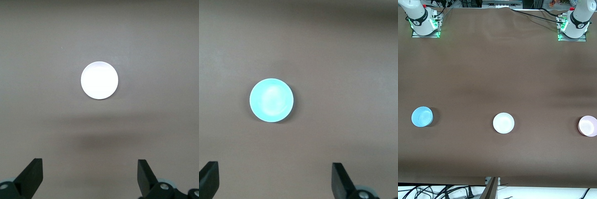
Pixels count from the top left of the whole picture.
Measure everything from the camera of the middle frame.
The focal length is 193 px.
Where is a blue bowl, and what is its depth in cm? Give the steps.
Pixel: (271, 101)
Endpoints: (256, 84), (287, 115)
Size in the image = √((287 − 256)² + (115 − 84)²) = 44 px
True size ≈ 12.4 cm
Distance from the camera = focal length × true size ÷ size in the image = 193 × 12.4 ÷ 44 = 54.4 cm
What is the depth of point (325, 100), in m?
0.57
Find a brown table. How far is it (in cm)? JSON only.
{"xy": [368, 76], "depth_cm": 56.5}
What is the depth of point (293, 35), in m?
0.57
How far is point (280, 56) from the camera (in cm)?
57.2
